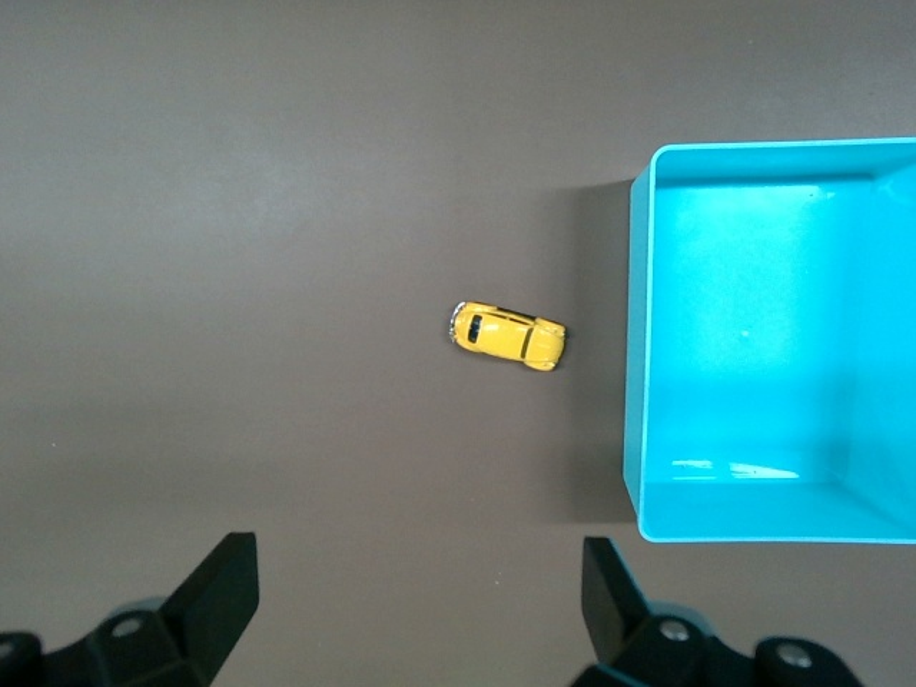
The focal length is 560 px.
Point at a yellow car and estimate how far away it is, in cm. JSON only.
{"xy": [481, 328], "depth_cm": 51.1}
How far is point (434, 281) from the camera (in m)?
0.54
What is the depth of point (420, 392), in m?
0.56
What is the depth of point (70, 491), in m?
0.59
